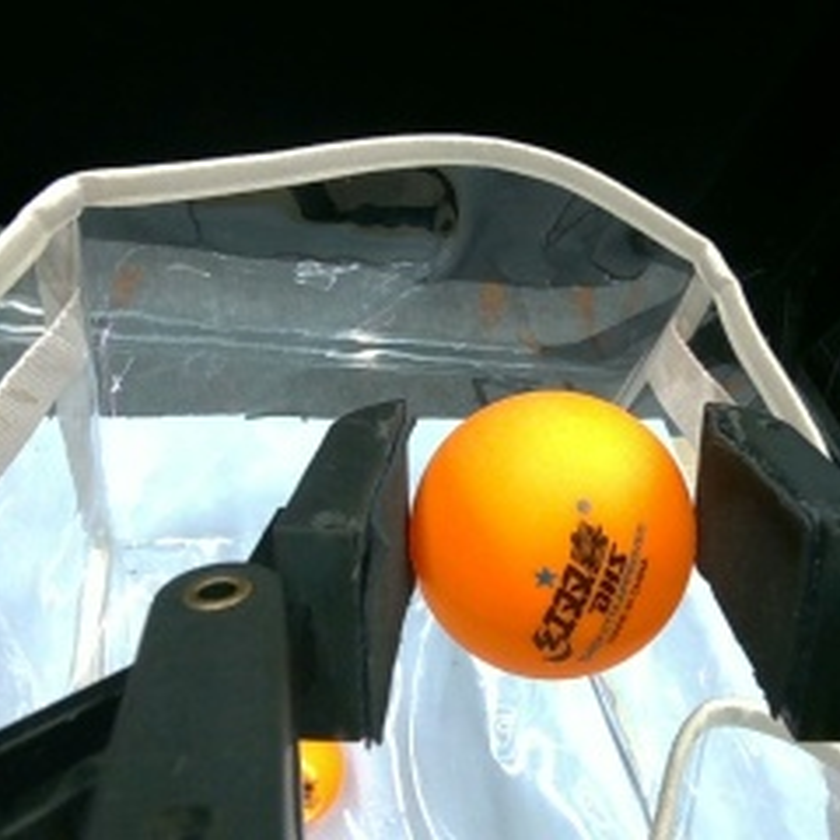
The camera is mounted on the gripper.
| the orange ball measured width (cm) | 3.2 |
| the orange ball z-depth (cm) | 7.5 |
